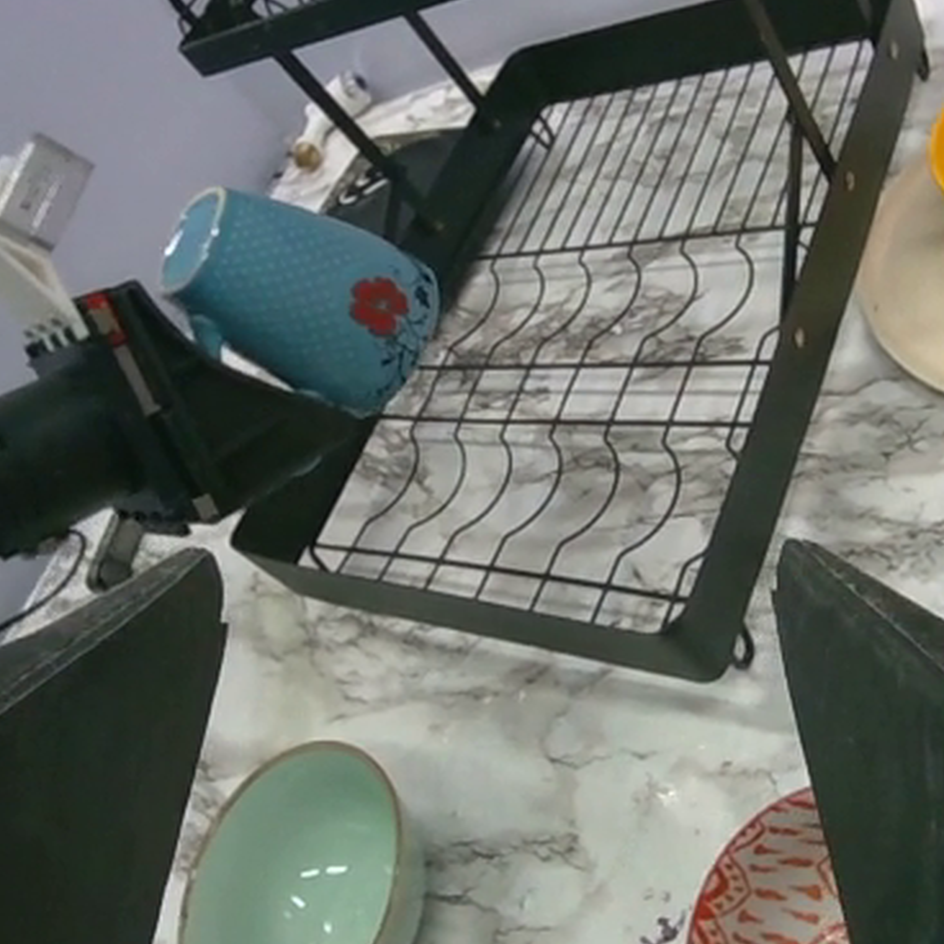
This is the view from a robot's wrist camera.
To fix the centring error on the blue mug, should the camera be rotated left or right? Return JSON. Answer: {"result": "left"}
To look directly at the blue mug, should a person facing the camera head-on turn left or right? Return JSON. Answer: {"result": "right"}
